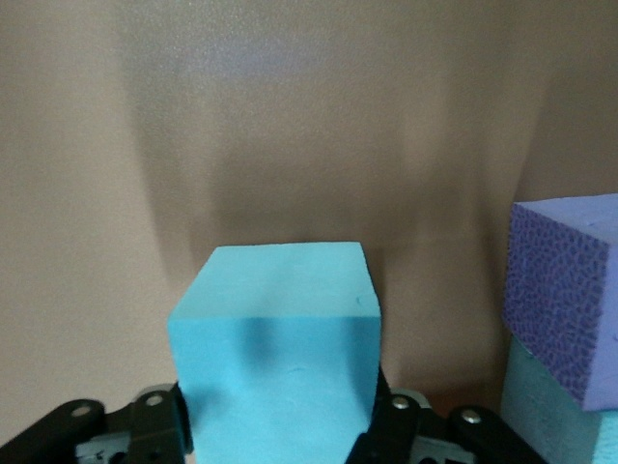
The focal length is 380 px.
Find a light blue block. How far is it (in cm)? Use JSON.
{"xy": [273, 328], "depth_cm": 10.5}
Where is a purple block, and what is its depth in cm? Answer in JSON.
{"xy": [561, 300], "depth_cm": 13.0}
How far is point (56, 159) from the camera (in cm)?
14.4
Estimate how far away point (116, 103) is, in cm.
13.9
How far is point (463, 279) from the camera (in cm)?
16.9
